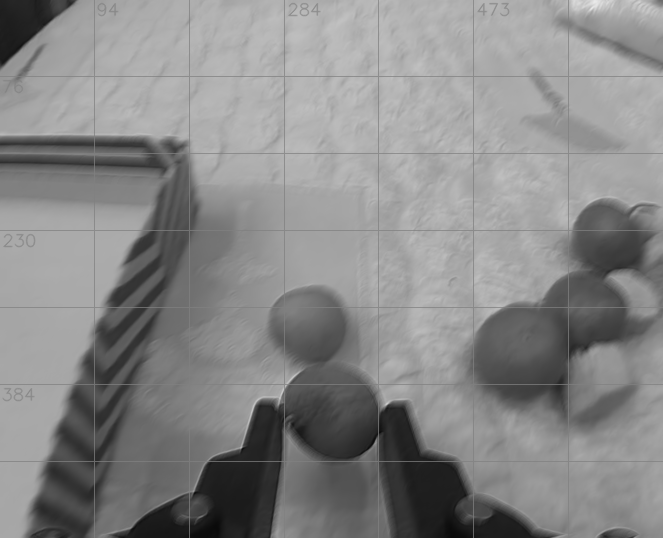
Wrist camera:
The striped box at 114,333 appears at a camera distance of 5.1 in.
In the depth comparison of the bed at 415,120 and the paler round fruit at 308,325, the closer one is the paler round fruit.
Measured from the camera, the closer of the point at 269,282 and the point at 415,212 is the point at 269,282.
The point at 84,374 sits 4.5 in from the camera.
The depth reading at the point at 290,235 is 7.8 in.
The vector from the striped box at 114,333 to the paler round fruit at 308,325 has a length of 2.4 in.
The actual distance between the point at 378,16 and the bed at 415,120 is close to 6.6 in.
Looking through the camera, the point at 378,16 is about 14.5 in away.
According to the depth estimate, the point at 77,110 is 10.1 in from the camera.
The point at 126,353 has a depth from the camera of 5.5 in.
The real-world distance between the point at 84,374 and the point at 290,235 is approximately 4.1 in.
